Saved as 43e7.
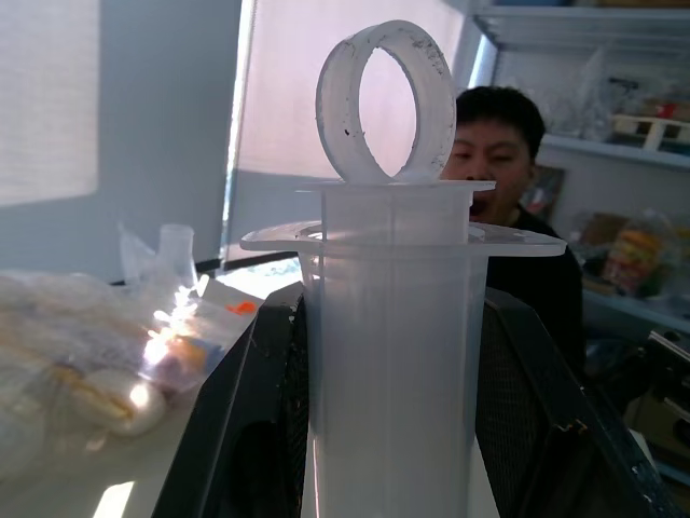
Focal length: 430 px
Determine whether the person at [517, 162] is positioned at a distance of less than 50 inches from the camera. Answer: yes
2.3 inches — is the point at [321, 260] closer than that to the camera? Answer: no
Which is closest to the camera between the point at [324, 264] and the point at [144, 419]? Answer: point at [324, 264]
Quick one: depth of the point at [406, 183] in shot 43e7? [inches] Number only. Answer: 3.1
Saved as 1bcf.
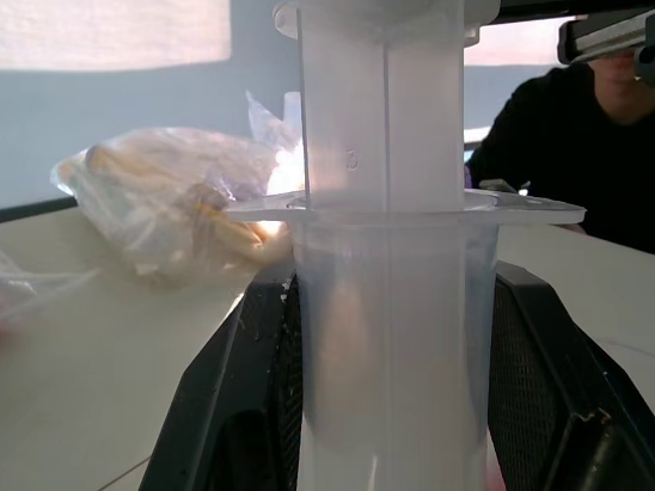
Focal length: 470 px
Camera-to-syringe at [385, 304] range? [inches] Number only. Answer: 3.0
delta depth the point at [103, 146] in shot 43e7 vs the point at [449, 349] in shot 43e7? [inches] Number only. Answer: 28.8
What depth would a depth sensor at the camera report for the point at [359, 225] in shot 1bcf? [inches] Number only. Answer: 2.9
